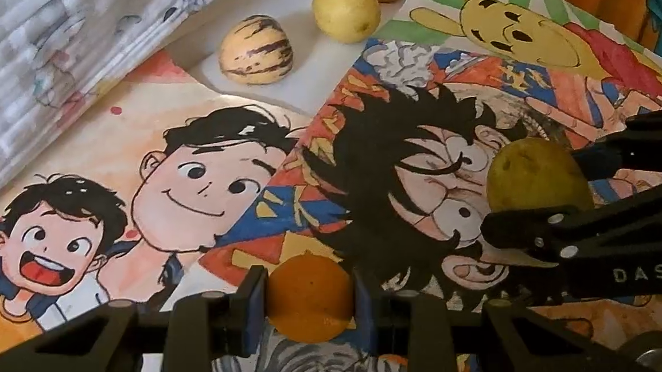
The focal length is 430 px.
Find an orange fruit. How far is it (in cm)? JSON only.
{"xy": [310, 292], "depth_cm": 13.8}
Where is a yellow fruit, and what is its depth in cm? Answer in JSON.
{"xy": [345, 10], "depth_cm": 33.5}
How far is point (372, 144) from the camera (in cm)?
26.7
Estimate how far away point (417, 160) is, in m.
0.257
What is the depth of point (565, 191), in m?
0.176
